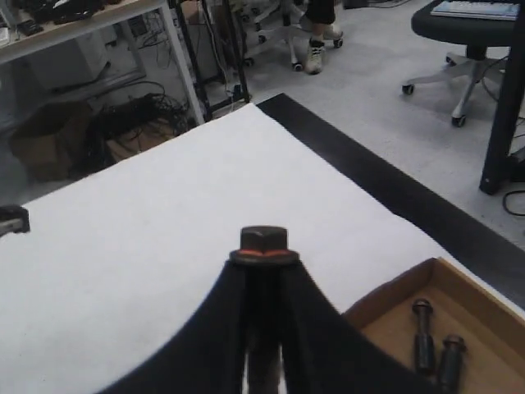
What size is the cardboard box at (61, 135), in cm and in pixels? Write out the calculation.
Physical span: about 42.9 cm
Edge pixels: (26, 167), (91, 110)
Span in pixels = sqrt((91 - 26)^2 + (167 - 110)^2) = 86 px
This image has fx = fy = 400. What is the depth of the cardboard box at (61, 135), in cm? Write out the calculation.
Depth = focal length * physical span / span in pixels = 400 * 42.9 / 86 = 199.5 cm
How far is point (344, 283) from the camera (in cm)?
47.5
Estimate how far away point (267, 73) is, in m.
2.481
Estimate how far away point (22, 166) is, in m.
2.145
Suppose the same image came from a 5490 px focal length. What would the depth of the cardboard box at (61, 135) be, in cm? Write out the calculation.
Depth = focal length * physical span / span in pixels = 5490 * 42.9 / 86 = 2738.6 cm
